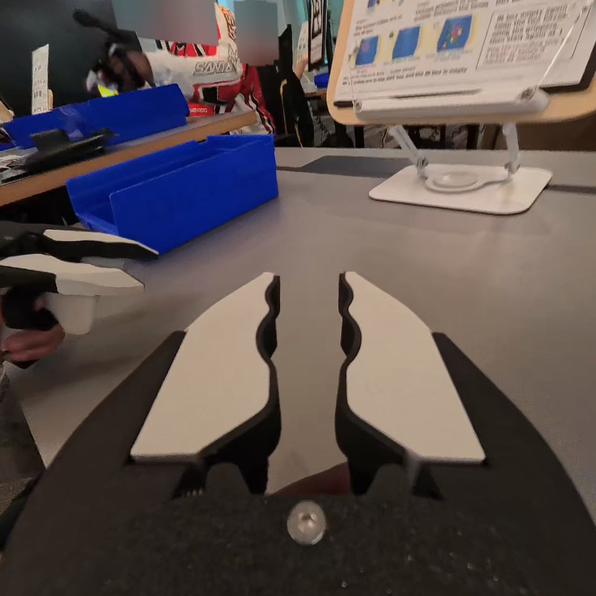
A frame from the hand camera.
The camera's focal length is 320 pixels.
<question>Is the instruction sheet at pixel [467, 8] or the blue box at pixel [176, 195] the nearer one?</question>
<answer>The instruction sheet.</answer>
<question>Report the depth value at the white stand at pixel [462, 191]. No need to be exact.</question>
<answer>46 centimeters.</answer>
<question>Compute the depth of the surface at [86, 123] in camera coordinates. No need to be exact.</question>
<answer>81 centimeters.</answer>
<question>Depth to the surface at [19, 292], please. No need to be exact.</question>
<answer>24 centimeters.</answer>
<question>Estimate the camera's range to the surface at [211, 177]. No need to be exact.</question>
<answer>49 centimeters.</answer>
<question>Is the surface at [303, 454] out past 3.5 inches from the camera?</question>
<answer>Yes.</answer>
